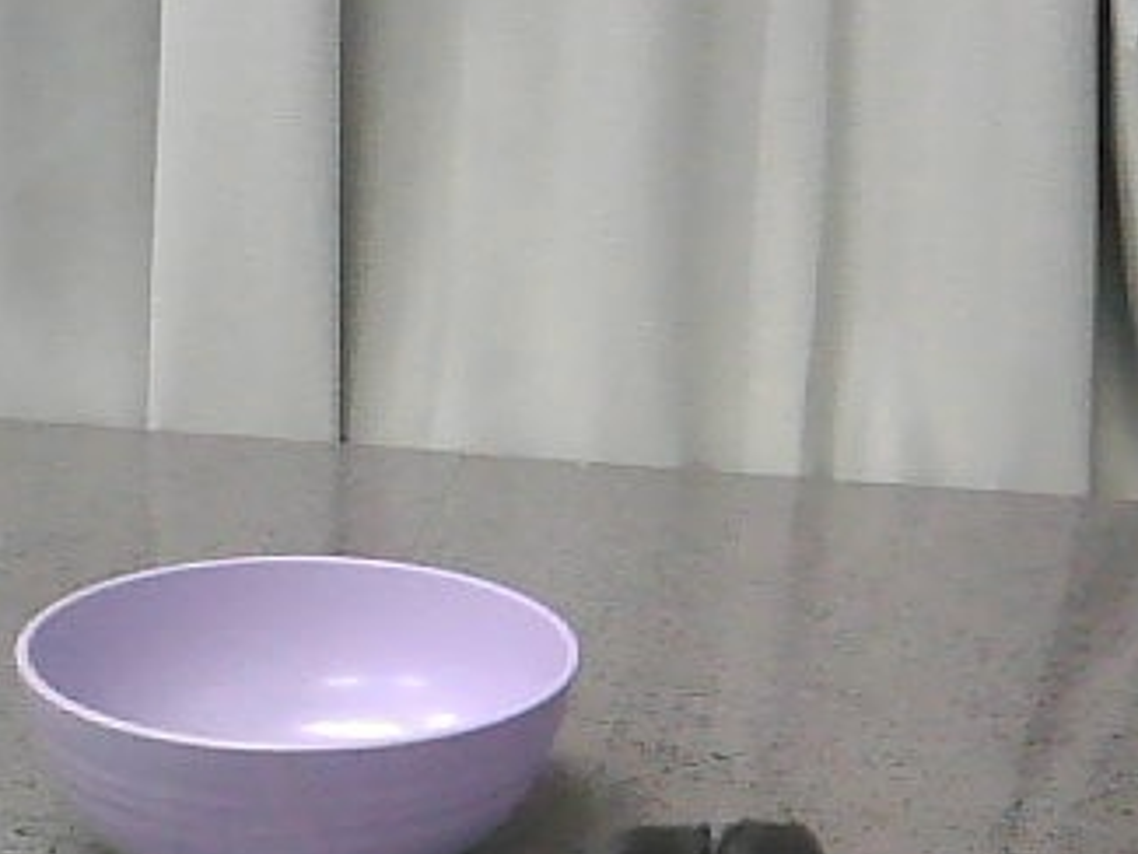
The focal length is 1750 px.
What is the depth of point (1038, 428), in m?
0.889
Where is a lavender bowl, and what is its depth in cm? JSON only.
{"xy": [257, 677], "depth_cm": 48.5}
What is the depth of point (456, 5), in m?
0.853
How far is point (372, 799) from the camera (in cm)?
38.4
